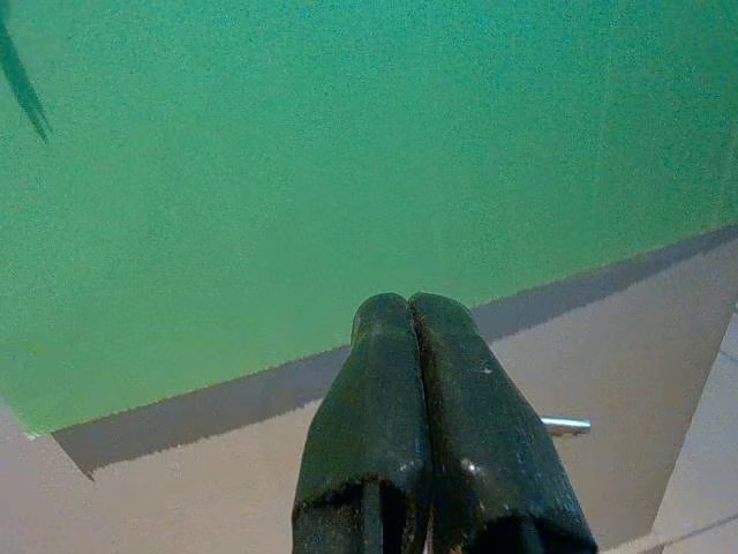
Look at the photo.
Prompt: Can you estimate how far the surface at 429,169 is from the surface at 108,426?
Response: around 27.4 cm

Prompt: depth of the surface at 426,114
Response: around 26.1 cm

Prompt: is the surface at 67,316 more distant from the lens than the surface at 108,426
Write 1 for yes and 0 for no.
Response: 0

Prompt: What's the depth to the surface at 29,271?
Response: around 24.6 cm

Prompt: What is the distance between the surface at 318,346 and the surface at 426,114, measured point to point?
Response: around 16.4 cm

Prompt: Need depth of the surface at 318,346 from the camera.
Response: around 32.0 cm

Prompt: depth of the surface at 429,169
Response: around 27.8 cm

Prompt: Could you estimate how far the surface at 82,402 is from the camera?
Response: around 29.3 cm

